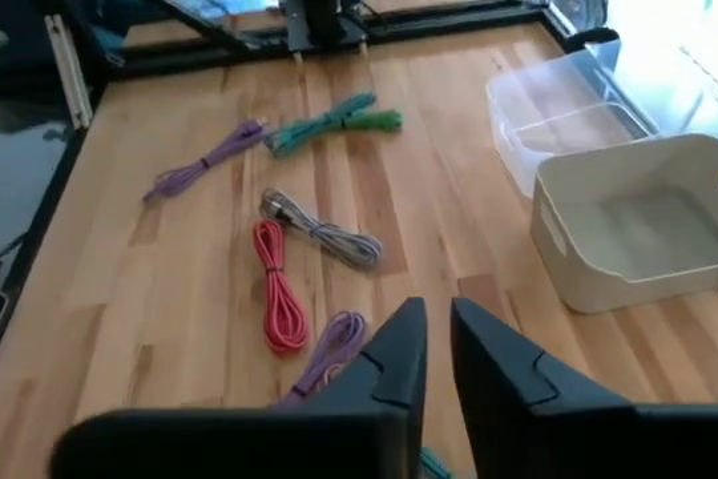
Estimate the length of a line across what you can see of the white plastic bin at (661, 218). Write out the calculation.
Real size ≈ 15.2 cm
Edge pixels: (647, 141), (678, 292)
Apparent size = sqrt((678 - 647)^2 + (292 - 141)^2) = 154 px
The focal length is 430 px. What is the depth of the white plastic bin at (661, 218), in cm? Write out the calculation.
Depth = focal length * real size / apparent size = 430 * 15.2 / 154 = 42.4 cm
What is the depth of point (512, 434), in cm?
6.4
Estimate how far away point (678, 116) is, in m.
1.86
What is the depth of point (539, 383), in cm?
6.3
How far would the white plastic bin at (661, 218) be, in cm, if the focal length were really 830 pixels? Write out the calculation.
Depth = focal length * real size / apparent size = 830 * 15.2 / 154 = 81.9 cm
